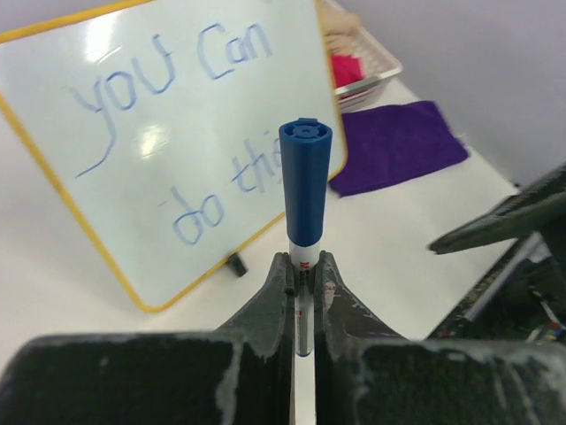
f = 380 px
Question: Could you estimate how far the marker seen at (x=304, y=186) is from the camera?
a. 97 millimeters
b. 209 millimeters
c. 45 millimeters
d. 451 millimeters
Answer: a. 97 millimeters

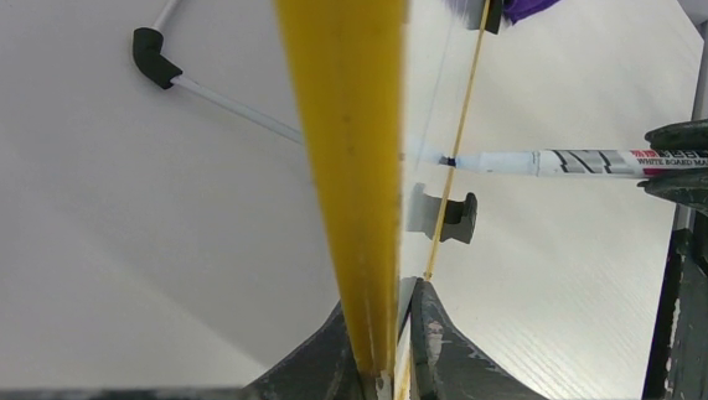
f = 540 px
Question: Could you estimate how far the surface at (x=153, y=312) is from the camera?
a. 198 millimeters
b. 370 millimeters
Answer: a. 198 millimeters

